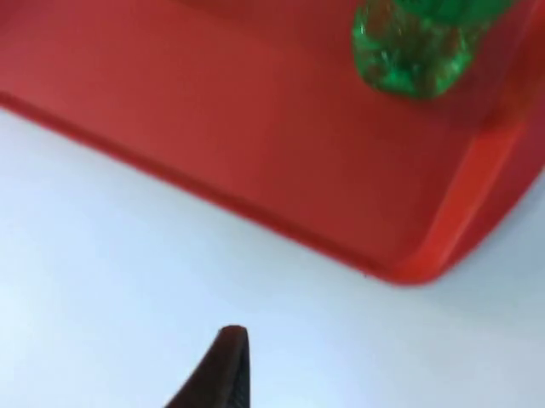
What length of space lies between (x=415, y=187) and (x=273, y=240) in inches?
3.29

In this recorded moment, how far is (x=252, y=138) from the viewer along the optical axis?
0.970 feet

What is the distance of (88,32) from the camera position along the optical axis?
310mm

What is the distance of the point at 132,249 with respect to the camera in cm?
29.9

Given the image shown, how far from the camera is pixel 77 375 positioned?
294mm

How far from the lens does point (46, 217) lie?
30.5 cm

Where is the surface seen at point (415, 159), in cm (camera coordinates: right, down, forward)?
(8.0, -3.3, 28.8)

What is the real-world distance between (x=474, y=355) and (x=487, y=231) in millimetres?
68

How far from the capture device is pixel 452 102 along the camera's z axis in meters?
0.29

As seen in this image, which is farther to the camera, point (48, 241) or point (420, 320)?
point (48, 241)

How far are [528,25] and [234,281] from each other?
0.712 feet

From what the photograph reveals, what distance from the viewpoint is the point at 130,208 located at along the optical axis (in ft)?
0.99

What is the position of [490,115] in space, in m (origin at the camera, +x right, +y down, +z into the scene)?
(0.119, -0.057, 0.286)

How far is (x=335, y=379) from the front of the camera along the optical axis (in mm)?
283

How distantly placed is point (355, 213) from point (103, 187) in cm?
14.6

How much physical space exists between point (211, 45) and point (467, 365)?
0.749 ft

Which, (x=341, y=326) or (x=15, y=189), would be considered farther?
(x=15, y=189)

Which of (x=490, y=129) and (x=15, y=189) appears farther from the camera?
(x=15, y=189)

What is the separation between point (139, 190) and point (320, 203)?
105 millimetres

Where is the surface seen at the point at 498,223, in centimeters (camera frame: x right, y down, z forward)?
(11.5, 0.3, 26.6)

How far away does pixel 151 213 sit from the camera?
0.986 ft
